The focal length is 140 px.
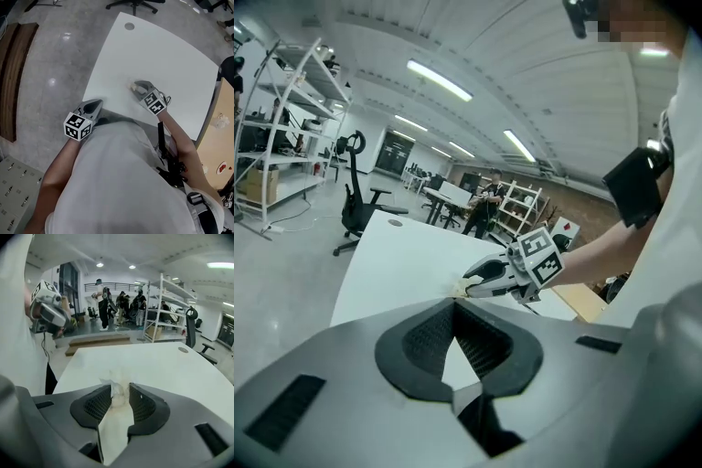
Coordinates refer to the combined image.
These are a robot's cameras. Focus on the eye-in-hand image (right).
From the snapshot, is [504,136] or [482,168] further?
[482,168]

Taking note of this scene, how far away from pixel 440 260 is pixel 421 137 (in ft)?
21.954

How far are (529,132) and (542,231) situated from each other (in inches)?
126.75

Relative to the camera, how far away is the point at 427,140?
5251 mm

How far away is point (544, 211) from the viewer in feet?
12.781

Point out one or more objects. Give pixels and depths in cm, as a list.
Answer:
- tissue (457,290): 26.6 cm

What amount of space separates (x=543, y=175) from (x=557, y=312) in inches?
177.12

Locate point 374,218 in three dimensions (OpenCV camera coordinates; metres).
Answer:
(-0.339, -0.059, 0.434)

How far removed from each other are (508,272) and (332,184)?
420.2 cm

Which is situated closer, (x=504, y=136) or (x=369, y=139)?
(x=504, y=136)

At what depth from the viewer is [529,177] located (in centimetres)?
450.6

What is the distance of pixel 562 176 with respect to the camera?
11.601 ft

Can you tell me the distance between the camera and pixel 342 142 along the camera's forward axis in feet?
11.854

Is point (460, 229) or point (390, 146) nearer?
point (460, 229)

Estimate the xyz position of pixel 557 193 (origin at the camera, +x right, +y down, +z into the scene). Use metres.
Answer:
(2.648, -1.179, 3.708)

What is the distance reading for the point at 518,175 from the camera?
4814 mm

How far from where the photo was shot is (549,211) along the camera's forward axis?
12.410 ft

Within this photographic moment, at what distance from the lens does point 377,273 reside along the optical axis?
23.8cm
